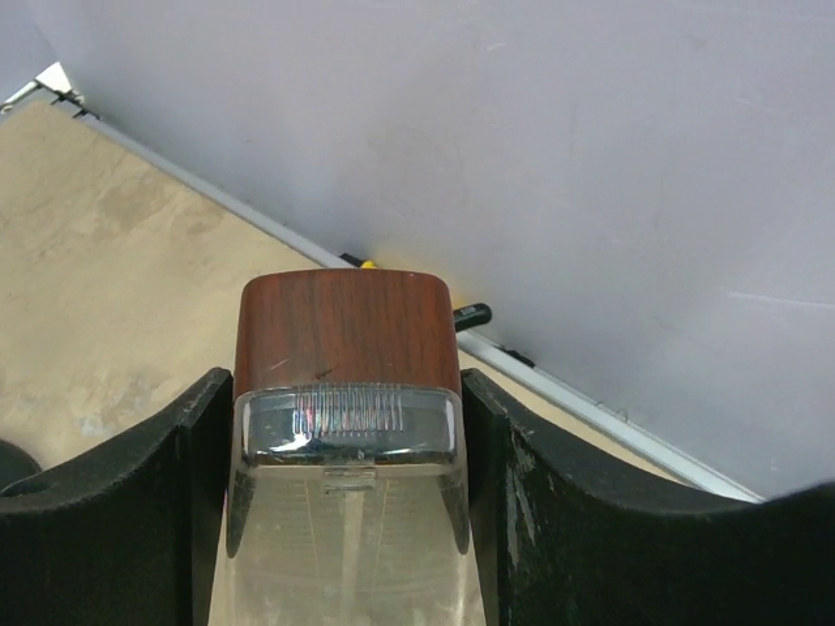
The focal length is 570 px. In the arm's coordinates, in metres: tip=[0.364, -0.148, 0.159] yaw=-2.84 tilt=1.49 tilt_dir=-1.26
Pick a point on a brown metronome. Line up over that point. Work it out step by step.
Brown metronome: pixel (345, 333)
Spot straight below the gripper: (347, 380)
Error right in the picture ≈ 0.003 m
Error up in the picture ≈ -0.013 m (as if seen from straight overhead; perspective puts the point's pixel above the landing spot)
Picture right, in the arm's axes = (cos(yaw), sin(yaw)) = (cos(-2.84), sin(-2.84)) = (-0.955, -0.297)
Picture up, in the arm's axes = (-sin(yaw), cos(yaw)) = (0.297, -0.955)
Move = error right * picture right + error up * picture up = 0.003 * (-0.955, -0.297) + (-0.013) * (0.297, -0.955) = (-0.007, 0.012) m
Target = tip + move = (0.364, -0.148) + (-0.007, 0.012) = (0.357, -0.136) m
Distance to move = sqrt((-0.007)^2 + 0.012^2) = 0.014 m
Lined up before the move (within 0.02 m)? 0.014 < 0.02, so yes
